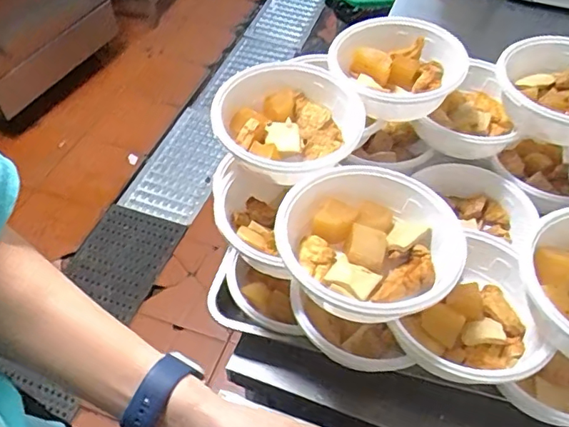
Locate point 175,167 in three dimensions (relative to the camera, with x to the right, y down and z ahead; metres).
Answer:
(-0.409, -0.173, 1.997)

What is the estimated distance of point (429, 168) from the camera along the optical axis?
0.753 meters

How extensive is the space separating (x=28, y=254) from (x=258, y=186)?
310 mm

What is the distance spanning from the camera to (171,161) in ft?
6.593

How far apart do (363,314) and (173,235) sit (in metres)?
1.426

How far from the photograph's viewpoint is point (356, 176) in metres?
0.566

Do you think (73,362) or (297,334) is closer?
(73,362)

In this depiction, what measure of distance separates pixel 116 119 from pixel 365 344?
6.221 feet

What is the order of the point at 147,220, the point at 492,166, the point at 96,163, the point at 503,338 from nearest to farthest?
the point at 503,338 < the point at 492,166 < the point at 147,220 < the point at 96,163

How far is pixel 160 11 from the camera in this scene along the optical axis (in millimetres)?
2527

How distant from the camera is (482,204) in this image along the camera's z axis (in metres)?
0.736

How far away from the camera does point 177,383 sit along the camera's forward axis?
350 millimetres

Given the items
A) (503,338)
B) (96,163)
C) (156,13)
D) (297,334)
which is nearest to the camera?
(503,338)

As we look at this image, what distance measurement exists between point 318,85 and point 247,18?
7.339 ft

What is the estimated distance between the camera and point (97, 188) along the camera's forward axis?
1.942 metres

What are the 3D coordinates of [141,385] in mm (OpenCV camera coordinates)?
(-94, 112, 347)

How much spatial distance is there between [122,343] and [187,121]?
1869 mm

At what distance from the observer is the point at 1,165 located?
375 millimetres

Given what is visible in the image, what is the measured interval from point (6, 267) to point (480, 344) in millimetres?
428

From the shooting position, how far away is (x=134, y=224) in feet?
6.011

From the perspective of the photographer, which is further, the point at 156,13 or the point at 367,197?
the point at 156,13

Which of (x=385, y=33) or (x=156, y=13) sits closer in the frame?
(x=385, y=33)

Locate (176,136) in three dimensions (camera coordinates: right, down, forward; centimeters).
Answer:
(-42.0, -29.9, 206.3)
